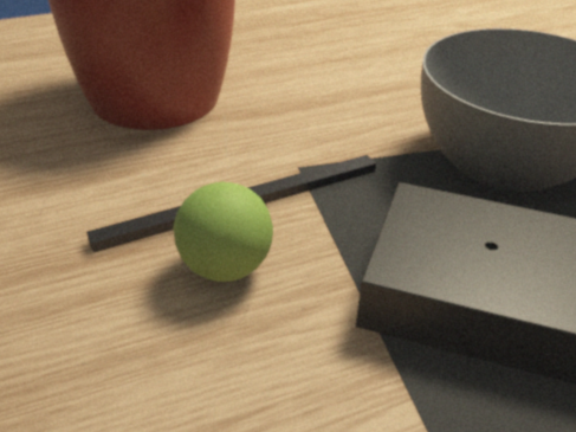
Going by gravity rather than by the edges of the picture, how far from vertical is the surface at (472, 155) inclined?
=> About 23°
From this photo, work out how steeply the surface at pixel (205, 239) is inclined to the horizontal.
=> About 62°
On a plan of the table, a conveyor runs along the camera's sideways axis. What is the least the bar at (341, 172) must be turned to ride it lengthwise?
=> About 28°
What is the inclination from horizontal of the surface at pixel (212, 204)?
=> About 21°
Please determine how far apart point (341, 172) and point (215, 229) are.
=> About 10.8 centimetres
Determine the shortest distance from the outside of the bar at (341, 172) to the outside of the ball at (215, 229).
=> About 1.8 centimetres
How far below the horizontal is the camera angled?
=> About 37°
